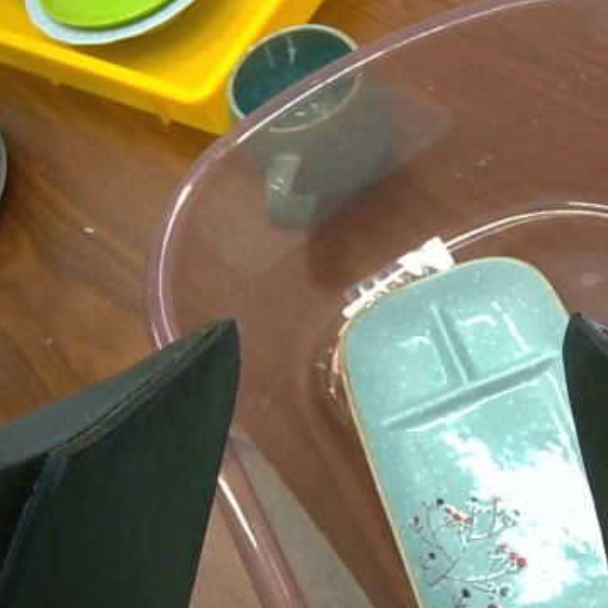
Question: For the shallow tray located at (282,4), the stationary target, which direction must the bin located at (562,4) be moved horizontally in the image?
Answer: left

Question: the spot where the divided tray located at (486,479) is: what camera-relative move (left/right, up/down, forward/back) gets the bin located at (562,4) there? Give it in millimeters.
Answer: 34 to the left, then 248 down, then 37 forward

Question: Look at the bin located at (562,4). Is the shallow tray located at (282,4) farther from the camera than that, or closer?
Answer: farther

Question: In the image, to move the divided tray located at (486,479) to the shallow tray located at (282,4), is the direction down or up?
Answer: up

